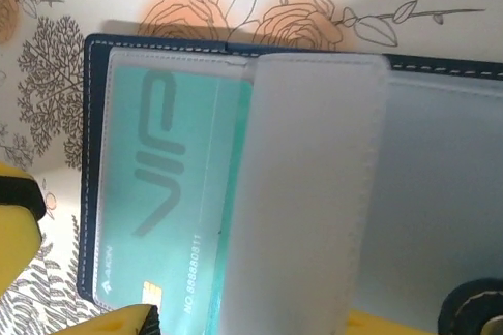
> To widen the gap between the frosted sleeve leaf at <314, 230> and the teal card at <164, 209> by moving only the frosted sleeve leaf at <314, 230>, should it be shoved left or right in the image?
Right
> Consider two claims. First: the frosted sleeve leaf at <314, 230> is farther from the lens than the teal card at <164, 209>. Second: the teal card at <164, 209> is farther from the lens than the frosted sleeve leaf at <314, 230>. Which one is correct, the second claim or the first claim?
The second claim
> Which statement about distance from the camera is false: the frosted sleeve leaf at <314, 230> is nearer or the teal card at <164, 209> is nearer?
The teal card is nearer
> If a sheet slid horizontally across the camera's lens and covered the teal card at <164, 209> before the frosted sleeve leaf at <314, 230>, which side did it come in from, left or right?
Left
